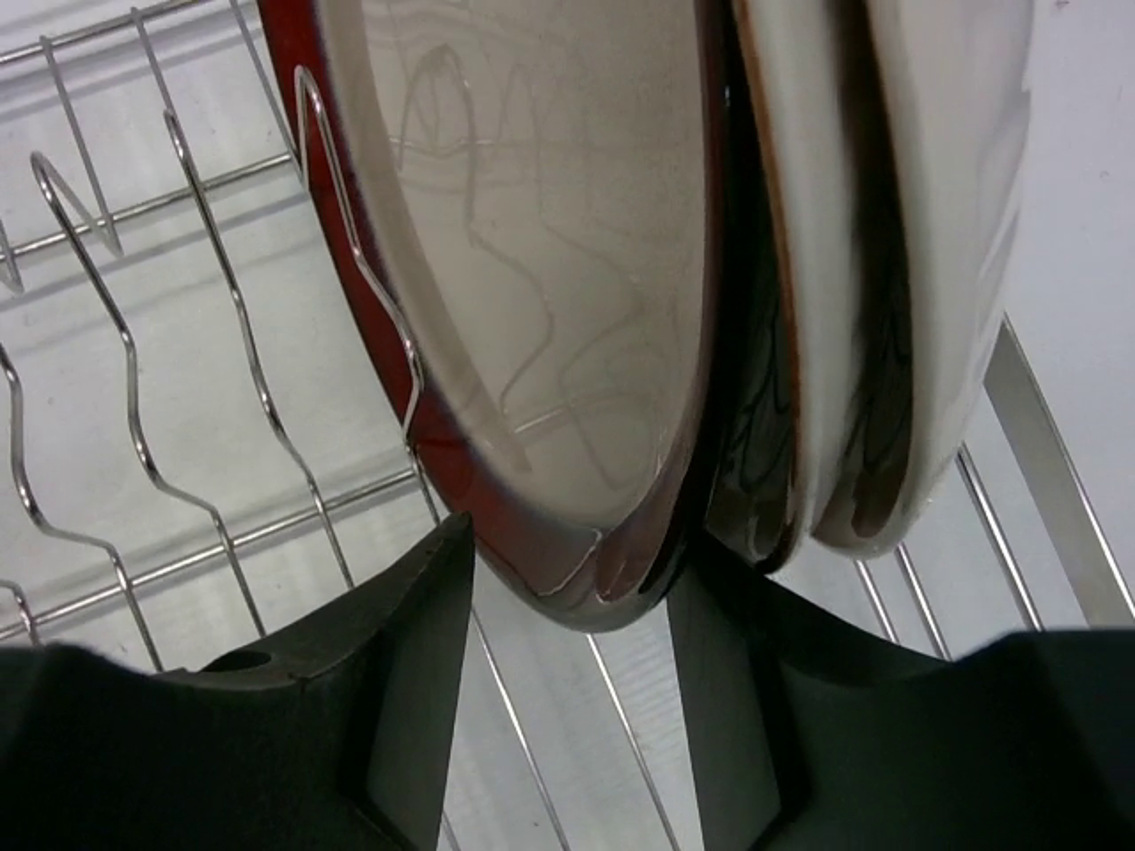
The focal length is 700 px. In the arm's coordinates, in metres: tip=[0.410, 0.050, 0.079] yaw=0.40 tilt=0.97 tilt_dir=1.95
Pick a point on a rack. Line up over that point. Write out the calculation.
Rack: pixel (281, 483)
Going straight down, the gripper lands at: (561, 532)
Error right in the picture ~ -0.095 m
Error up in the picture ~ 0.017 m
Picture right, in the arm's axes = (cos(yaw), sin(yaw)) = (cos(0.40), sin(0.40)) = (0.921, 0.389)
Picture up, in the arm's axes = (-sin(yaw), cos(yaw)) = (-0.389, 0.921)
Move = error right * picture right + error up * picture up = -0.095 * (0.921, 0.389) + 0.017 * (-0.389, 0.921) = (-0.094, -0.021) m
New position = tip + move = (0.410, 0.050) + (-0.094, -0.021) = (0.316, 0.029) m
Distance to move = sqrt((-0.094)**2 + (-0.021)**2) = 0.096 m
Lined up before the move (within 0.02 m)? 0.096 >= 0.02, so no
